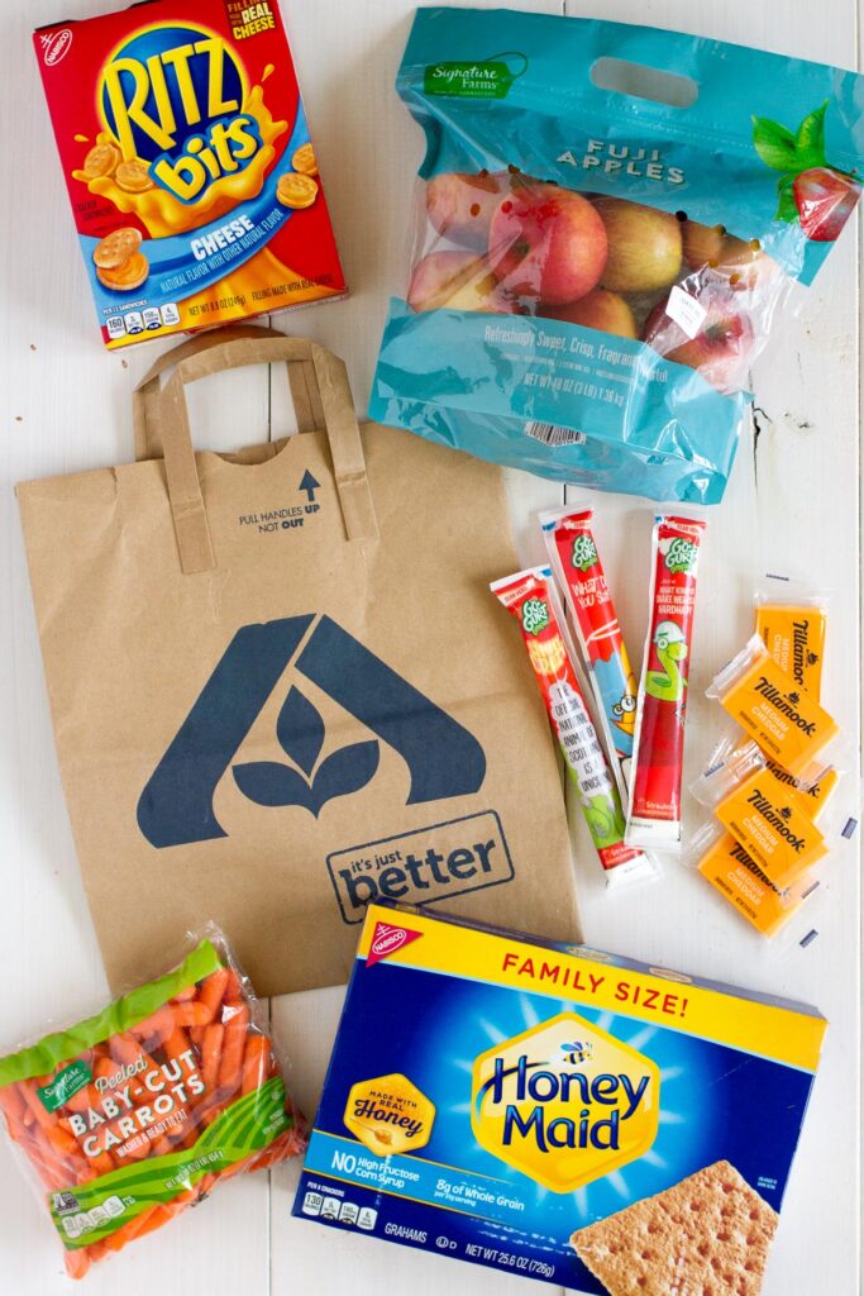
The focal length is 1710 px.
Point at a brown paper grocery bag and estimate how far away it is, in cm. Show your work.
Location: (287, 685)
Endpoints: (163, 358), (344, 975)
Span in the image = √((344 − 163)² + (975 − 358)²) = 643 px
Actual span ≈ 38.8 cm
Depth = focal length × actual span / span in the image = 1710 × 38.8 / 643 = 103.2 cm
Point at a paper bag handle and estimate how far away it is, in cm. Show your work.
Location: (311, 414)
Endpoints: (135, 422), (358, 429)
Span in the image = √((358 − 135)² + (429 − 422)²) = 223 px
Actual span ≈ 13.4 cm
Depth = focal length × actual span / span in the image = 1710 × 13.4 / 223 = 102.8 cm
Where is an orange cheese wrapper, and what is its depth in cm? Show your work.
Location: (762, 815)
Endpoints: (717, 765), (807, 868)
Span in the image = √((807 − 717)² + (868 − 765)²) = 137 px
Actual span ≈ 8.1 cm
Depth = focal length × actual span / span in the image = 1710 × 8.1 / 137 = 101.1 cm
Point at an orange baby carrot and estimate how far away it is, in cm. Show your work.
Location: (233, 1048)
Endpoints: (228, 1092), (242, 1005)
Span in the image = √((242 − 228)² + (1092 − 1005)²) = 88 px
Actual span ≈ 5.2 cm
Depth = focal length × actual span / span in the image = 1710 × 5.2 / 88 = 101.0 cm
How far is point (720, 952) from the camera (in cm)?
103.1
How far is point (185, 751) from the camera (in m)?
1.034
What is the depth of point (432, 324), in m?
0.963
